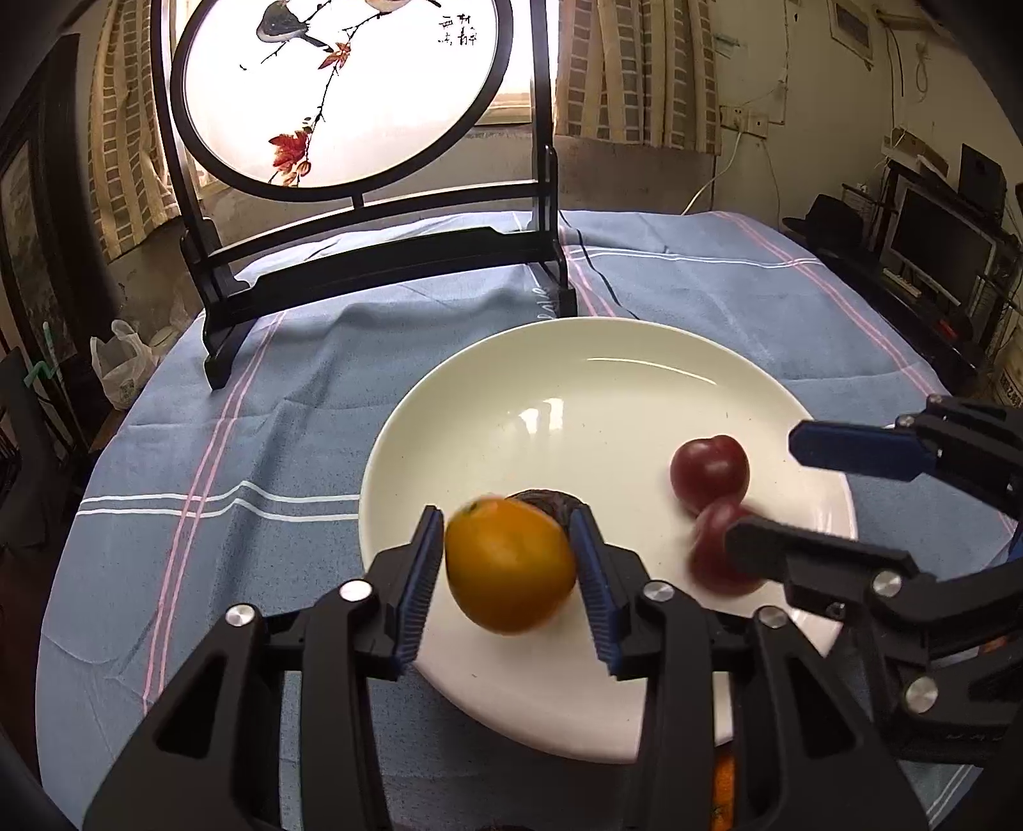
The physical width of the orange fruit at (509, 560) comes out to 0.034 metres.
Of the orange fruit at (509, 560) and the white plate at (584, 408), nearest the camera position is the orange fruit.
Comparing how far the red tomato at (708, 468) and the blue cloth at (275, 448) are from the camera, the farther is the blue cloth.
